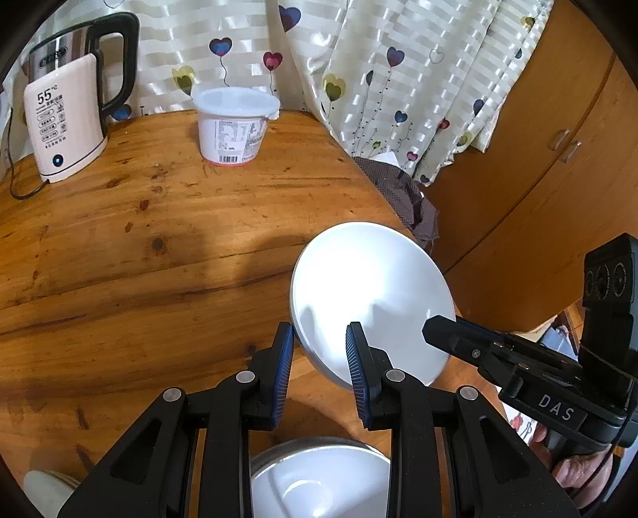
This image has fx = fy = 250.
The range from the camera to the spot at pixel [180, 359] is 16 cm.
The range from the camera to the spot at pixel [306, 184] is 33 cm.
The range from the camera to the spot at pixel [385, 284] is 17 cm.
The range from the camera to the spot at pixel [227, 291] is 21 cm.
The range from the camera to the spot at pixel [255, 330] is 20 cm.
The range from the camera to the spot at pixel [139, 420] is 5 cm.
